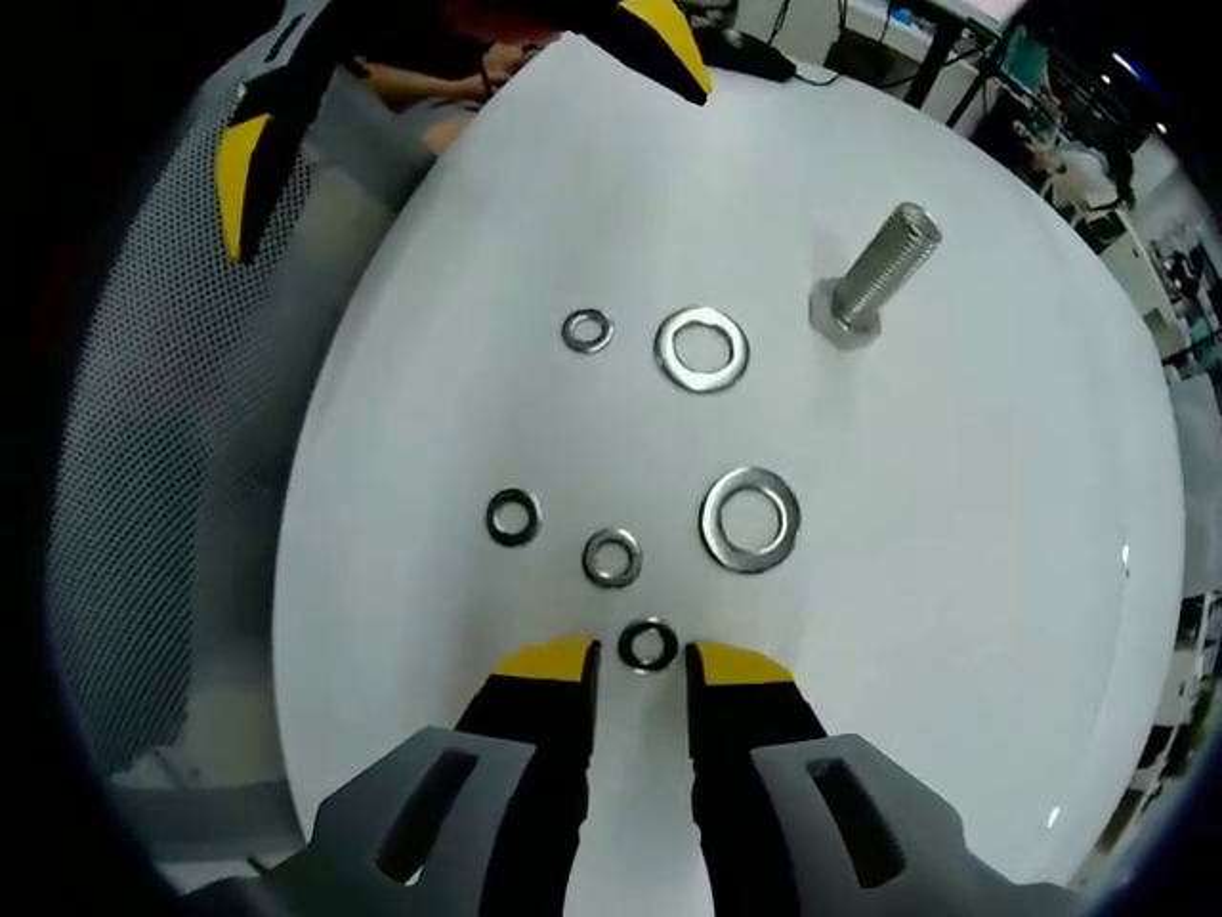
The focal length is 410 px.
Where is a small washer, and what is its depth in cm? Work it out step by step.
Location: (613, 535)
Edge pixels: (583, 557), (642, 557)
Apparent size = 642 − 583 = 59 px
Actual size ≈ 1.9 cm
Depth = focal length × actual size ÷ apparent size = 410 × 1.9 ÷ 59 = 13.2 cm
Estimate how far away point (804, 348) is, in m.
0.15
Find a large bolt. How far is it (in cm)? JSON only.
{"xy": [846, 304], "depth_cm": 13.2}
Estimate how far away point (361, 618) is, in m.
0.12
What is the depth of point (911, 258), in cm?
9.5
